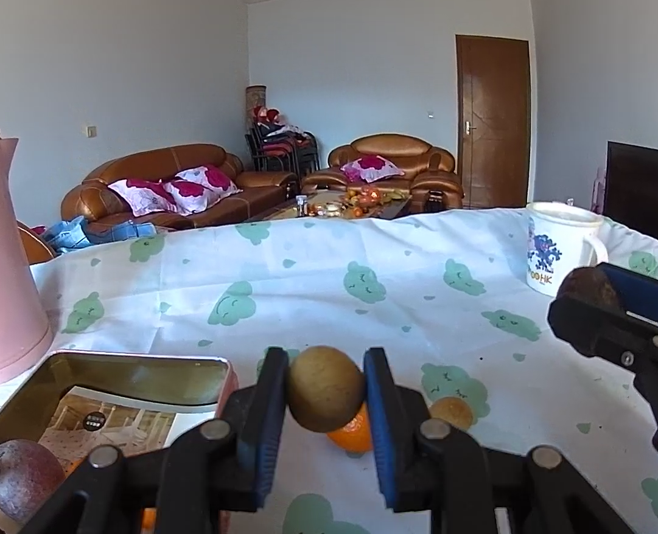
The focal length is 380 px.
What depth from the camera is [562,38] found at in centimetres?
243.1

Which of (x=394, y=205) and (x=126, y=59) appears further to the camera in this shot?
(x=126, y=59)

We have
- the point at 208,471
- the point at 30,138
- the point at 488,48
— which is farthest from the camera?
the point at 488,48

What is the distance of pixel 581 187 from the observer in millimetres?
2523

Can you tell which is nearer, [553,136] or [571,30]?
[571,30]

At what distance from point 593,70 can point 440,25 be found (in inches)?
82.88

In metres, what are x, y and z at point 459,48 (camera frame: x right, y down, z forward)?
(1.496, -2.491, 3.543)

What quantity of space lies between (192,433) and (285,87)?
4756 mm

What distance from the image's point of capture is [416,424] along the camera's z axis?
82mm

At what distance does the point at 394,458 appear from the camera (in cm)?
7.2

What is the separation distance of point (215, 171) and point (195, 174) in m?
0.265

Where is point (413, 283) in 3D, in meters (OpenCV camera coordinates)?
(0.097, 0.019, 0.420)

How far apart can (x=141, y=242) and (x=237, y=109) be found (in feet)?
14.098

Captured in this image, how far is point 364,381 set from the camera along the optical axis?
0.355 ft

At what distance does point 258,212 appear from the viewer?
2.956 metres

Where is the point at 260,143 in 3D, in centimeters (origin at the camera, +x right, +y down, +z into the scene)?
(-77.3, -140.6, 402.1)

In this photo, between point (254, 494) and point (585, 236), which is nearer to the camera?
point (254, 494)

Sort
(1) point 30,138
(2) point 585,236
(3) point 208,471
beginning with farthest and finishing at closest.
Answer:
(1) point 30,138 > (2) point 585,236 > (3) point 208,471

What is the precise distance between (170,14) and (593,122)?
388.0 cm

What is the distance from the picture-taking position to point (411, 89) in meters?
3.849

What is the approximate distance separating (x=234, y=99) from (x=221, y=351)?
4.424 meters

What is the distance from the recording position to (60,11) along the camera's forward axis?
1684 millimetres

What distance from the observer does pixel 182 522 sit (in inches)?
1.95
